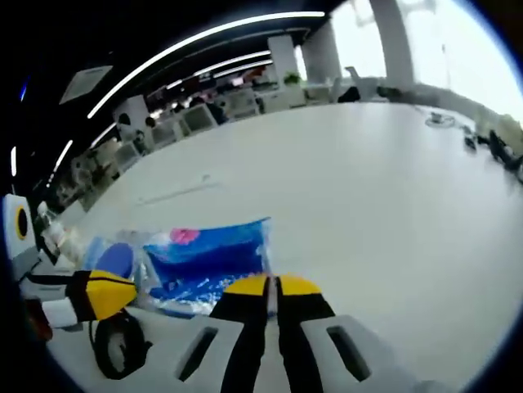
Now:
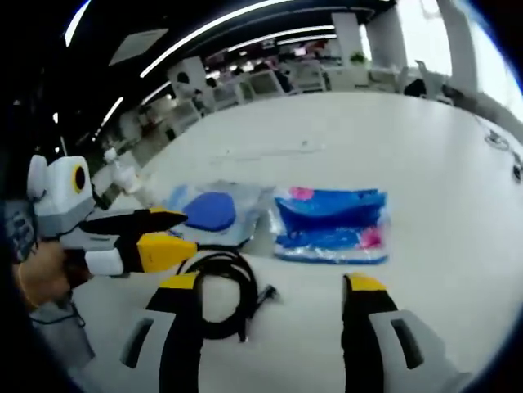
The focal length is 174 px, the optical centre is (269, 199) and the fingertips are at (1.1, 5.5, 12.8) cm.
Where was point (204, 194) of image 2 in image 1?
[113, 246]
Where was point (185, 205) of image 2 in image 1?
[99, 258]
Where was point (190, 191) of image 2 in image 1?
[103, 244]
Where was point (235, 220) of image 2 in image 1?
[132, 272]
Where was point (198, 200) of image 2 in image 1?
[108, 252]
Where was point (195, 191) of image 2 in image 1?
[106, 244]
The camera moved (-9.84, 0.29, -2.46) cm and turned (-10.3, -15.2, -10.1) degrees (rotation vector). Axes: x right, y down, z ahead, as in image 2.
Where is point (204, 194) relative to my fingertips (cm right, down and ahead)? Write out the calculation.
Same point in image 1: (113, 246)
Lens distortion: too large to triangulate
Depth by eye ≈ 29.6 cm
Right of the camera ≈ -11.6 cm
Down from the camera ≈ -0.9 cm
From the fingertips = (right, down, depth) - fingertips = (-11.6, -0.9, 29.6) - (1.1, 5.5, 12.8) = (-12.7, -6.4, 16.8) cm
Between the fingers? no
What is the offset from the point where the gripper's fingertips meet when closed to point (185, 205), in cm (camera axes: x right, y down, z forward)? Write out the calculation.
Same point in image 1: (99, 258)
Lens distortion: too large to triangulate
Depth by eye ≈ 29.5 cm
Right of the camera ≈ -15.5 cm
Down from the camera ≈ 1.0 cm
From the fingertips = (right, down, depth) - fingertips = (-15.5, 1.0, 29.5) - (1.1, 5.5, 12.8) = (-16.6, -4.5, 16.7) cm
Between the fingers? no
